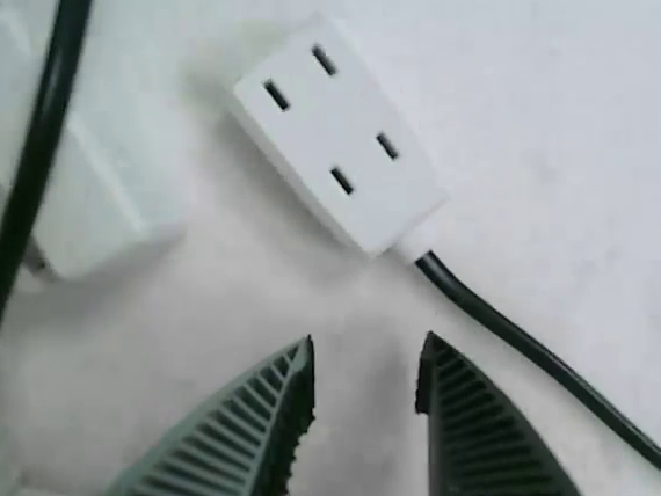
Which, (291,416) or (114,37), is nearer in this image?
(291,416)

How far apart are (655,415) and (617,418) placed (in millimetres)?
14

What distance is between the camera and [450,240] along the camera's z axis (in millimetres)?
136

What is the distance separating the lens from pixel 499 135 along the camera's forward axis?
13.7 centimetres

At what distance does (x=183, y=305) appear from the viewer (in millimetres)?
132

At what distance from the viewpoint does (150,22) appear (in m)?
0.131

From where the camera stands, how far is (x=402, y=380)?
0.136 m

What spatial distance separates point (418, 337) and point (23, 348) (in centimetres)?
9.8

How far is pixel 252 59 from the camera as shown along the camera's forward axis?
13.3cm

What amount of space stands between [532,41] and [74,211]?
11.8cm

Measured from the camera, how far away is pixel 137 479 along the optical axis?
84 millimetres

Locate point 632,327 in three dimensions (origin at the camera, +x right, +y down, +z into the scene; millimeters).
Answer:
(82, 21, 139)

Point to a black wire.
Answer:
(31, 179)

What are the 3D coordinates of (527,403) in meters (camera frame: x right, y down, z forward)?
(0.052, 0.042, 0.138)

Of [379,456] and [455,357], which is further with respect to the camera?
[379,456]

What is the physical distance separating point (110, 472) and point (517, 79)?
0.144 meters

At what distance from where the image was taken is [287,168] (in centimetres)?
11.4
